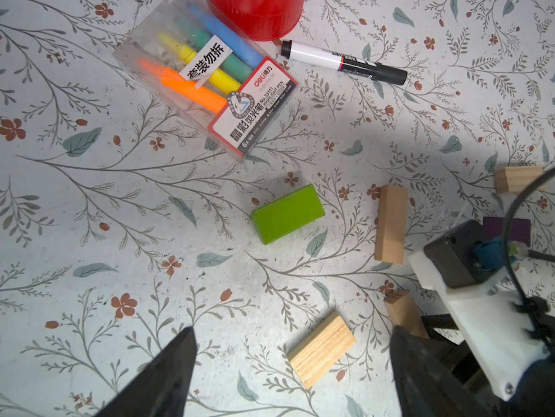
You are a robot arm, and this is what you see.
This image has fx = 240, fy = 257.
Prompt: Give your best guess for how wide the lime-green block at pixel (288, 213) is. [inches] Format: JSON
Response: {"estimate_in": 1.2}

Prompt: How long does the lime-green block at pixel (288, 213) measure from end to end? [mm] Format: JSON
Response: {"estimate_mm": 62}

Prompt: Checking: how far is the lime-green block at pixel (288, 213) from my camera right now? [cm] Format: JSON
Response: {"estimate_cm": 21.0}

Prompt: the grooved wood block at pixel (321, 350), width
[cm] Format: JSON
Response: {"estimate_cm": 3.3}

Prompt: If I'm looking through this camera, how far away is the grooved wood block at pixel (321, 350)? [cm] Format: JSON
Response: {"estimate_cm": 21.8}

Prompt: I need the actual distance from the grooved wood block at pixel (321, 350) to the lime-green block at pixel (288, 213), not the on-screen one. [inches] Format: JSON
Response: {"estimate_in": 4.7}

